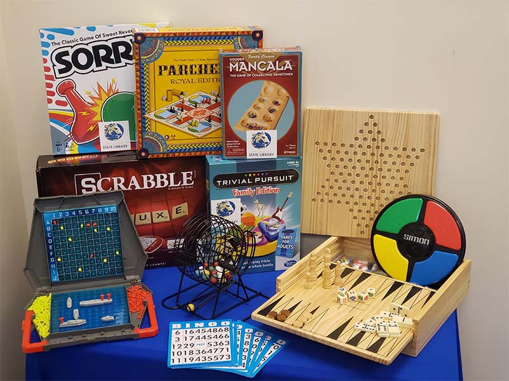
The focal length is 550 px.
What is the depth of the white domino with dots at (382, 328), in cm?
131.5
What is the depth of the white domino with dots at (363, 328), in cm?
134.0
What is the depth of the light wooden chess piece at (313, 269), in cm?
157.5
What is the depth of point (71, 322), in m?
1.403
